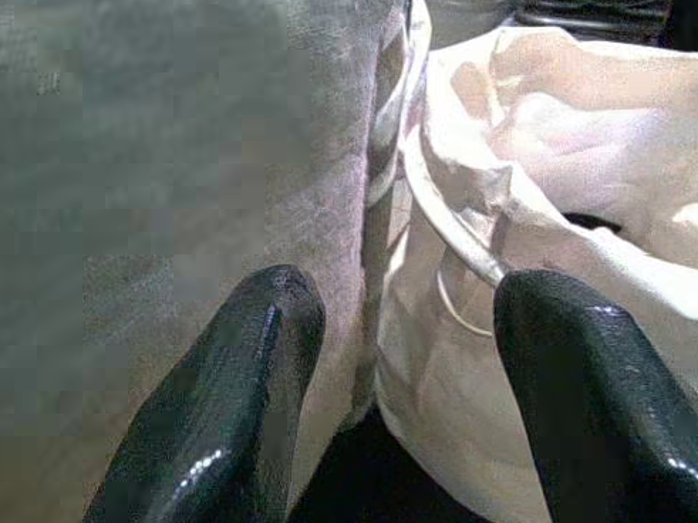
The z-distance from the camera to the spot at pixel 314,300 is 0.101 m.
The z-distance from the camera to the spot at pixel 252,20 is 0.142 m.
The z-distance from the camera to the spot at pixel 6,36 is 0.090 m.
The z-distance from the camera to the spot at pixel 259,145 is 0.166 m.
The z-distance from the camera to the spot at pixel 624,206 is 0.631 m.
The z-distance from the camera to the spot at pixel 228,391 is 0.067 m.
